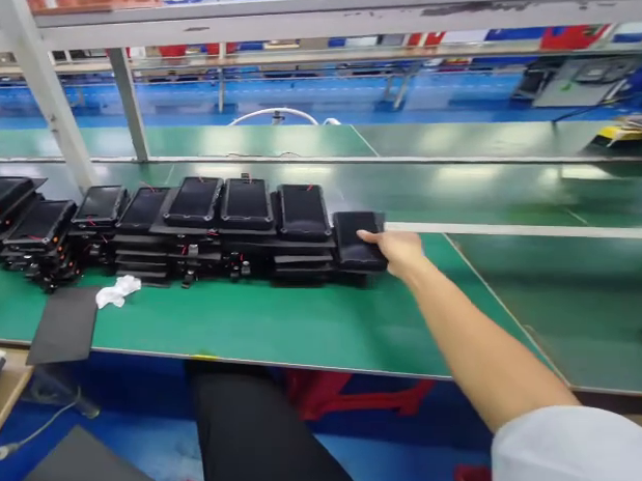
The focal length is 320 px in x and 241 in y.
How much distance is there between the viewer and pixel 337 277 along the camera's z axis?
27.85 inches

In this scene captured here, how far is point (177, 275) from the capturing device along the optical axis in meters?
0.598

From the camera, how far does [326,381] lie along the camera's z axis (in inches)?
40.57

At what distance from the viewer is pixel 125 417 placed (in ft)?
3.074

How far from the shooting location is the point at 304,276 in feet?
2.239

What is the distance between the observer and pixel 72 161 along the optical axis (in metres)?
0.524

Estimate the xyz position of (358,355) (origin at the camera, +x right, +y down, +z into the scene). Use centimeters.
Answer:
(5.4, 27.7, 68.7)

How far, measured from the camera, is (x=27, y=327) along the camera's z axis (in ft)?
1.782

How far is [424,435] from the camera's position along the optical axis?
109.4 centimetres

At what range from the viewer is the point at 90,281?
0.546 m
